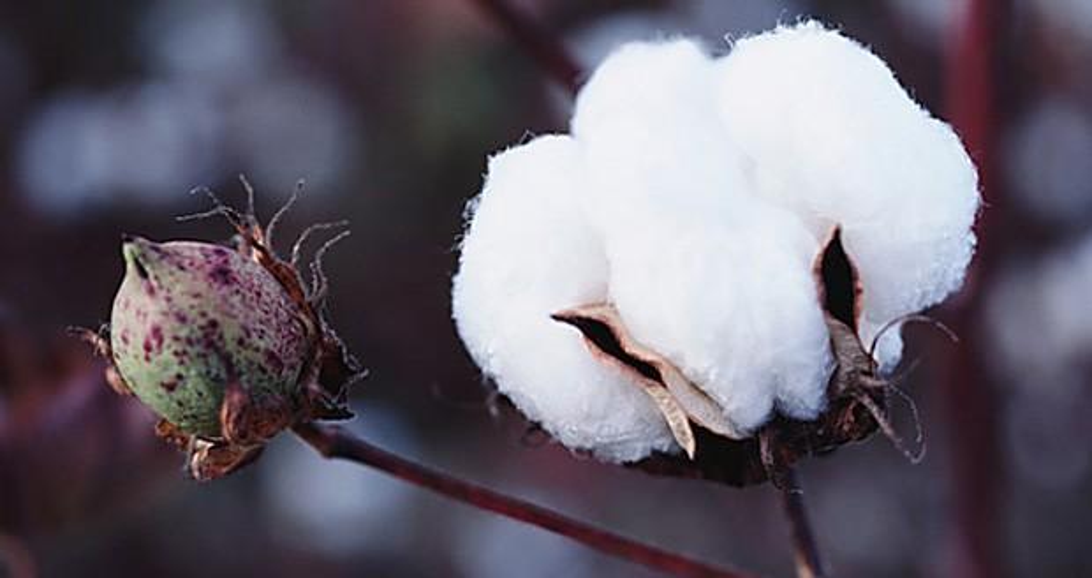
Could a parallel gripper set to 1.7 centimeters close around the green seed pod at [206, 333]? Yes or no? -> No
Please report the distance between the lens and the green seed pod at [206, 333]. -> Maybe 0.45 meters.
